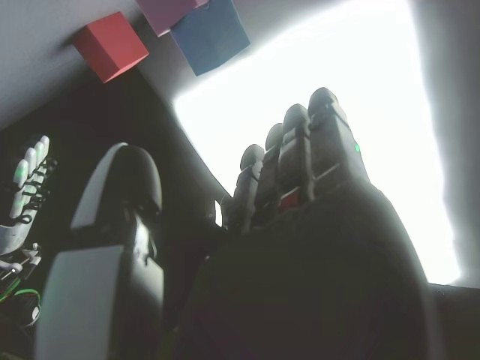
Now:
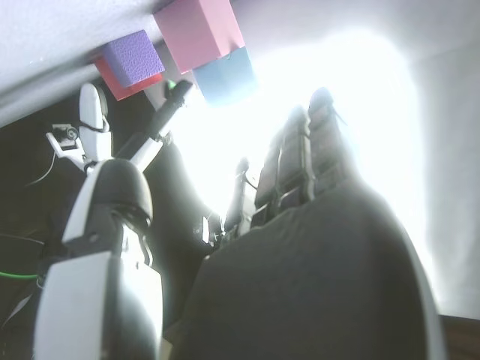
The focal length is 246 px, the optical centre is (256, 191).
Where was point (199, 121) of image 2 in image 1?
[201, 100]
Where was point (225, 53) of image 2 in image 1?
[203, 2]
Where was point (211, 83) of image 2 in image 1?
[192, 43]
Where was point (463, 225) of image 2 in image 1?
out of view
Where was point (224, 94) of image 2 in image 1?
[209, 53]
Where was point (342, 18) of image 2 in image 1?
out of view
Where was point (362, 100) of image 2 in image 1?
[377, 48]
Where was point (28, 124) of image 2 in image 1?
[33, 124]
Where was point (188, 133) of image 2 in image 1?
[192, 114]
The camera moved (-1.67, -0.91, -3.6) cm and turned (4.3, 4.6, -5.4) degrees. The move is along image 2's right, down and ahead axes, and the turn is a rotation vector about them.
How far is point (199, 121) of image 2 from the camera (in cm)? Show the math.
In image 1: (201, 100)
Lens distortion: small
Without the rotation = (201, 100) rotated by (-4.3, -4.6, 5.4) degrees = (190, 113)
Shift in x = 190 - 199 = -9 px, too small to triangulate
Depth by eye ≈ 66.8 cm
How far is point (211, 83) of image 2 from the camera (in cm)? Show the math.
In image 1: (192, 43)
Lens distortion: small
Without the rotation = (192, 43) rotated by (-4.3, -4.6, 5.4) degrees = (187, 58)
Shift in y = 58 - 83 = -25 px
Pixels from centre = 58 - 191 = -133 px
Depth = (focal length · move down - pixels from centre · move ahead) / shift = (246 · (-0.91) - (-133) · (-3.6)) / (-25) = (-223.86 - 478.8) / (-25) = -702.66 / (-25) = 28.1 cm
